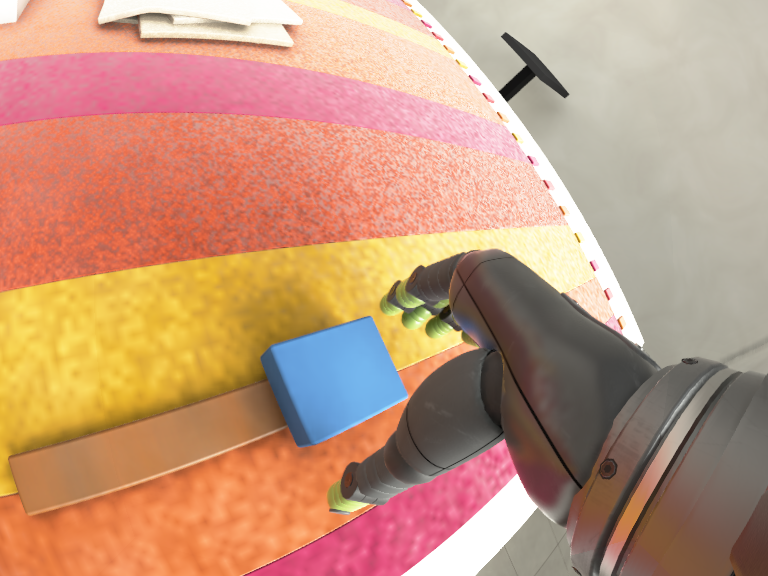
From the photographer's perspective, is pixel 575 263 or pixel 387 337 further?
pixel 575 263

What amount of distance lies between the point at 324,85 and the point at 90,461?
37.9cm

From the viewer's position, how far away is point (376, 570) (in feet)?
0.55

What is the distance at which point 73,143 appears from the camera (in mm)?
169

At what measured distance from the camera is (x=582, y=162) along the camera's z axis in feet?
6.09

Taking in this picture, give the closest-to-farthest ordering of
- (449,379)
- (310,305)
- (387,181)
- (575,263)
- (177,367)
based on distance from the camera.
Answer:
(449,379) < (177,367) < (310,305) < (387,181) < (575,263)

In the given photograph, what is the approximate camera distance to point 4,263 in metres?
0.12

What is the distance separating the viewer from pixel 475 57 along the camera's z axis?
2213 mm

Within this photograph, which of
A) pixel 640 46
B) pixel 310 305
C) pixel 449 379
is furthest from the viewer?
pixel 640 46

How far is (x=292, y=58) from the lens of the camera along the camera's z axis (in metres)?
0.34

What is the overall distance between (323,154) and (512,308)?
245 mm

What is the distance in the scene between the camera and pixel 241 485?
15.5cm

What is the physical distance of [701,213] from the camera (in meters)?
1.39

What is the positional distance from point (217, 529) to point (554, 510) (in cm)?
15.3

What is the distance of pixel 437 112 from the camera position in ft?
1.54

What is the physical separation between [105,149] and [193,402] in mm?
174

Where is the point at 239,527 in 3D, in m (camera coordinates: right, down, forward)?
(-0.070, 0.117, 0.144)

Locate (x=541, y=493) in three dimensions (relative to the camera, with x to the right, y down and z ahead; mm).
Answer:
(36, 47, 70)

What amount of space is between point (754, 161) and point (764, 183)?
0.397ft

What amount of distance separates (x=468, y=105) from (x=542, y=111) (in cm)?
181.9

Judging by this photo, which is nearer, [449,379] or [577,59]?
[449,379]

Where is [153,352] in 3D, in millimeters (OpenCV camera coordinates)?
(-116, 33, 159)

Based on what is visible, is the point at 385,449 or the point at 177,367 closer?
the point at 385,449
